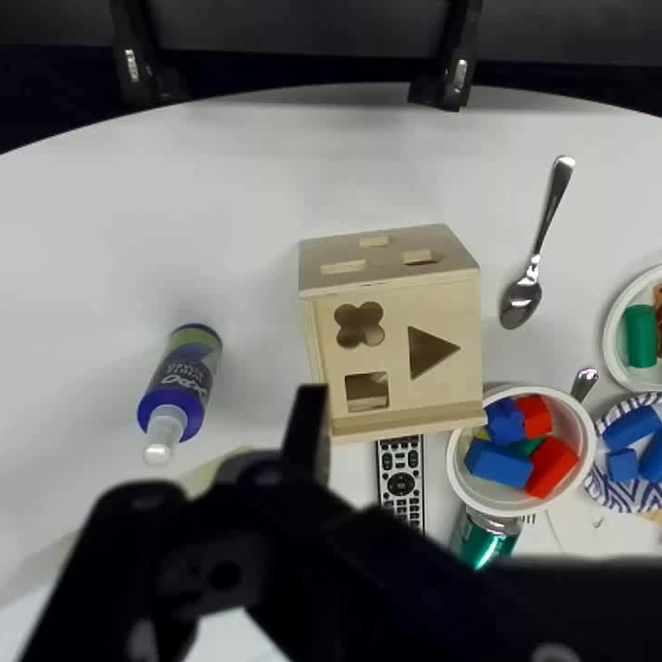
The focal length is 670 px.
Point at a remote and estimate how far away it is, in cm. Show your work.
Location: (408, 497)
Edge pixels: (378, 484), (423, 483)
Span in the image = √((423 − 378)² + (484 − 483)²) = 45 px
True span ≈ 5.0 cm
Distance from the camera = focal length × true span ÷ span in the image = 670 × 5.0 ÷ 45 = 74.4 cm
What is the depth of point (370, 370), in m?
0.55
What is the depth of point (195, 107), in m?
0.58
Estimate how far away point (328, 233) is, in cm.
63.1
